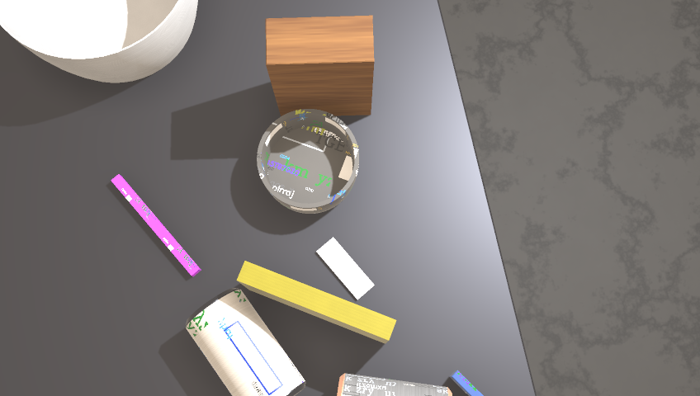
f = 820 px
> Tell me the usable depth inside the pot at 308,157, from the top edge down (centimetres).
4 centimetres
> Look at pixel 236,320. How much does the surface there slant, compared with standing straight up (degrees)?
64 deg
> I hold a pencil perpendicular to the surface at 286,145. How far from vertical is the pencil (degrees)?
0 deg
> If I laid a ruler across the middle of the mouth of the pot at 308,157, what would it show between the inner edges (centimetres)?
10 centimetres
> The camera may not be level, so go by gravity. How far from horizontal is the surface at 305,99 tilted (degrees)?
90 deg
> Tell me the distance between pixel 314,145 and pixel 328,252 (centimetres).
12 centimetres
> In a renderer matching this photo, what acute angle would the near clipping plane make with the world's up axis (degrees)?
78 deg
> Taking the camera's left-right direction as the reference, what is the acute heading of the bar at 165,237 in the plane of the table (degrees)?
49 deg
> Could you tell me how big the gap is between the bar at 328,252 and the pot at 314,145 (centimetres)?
3 centimetres
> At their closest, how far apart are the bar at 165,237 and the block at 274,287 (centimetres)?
6 centimetres
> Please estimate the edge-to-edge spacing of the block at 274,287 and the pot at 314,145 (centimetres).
7 centimetres
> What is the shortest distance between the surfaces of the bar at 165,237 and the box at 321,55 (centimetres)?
17 centimetres
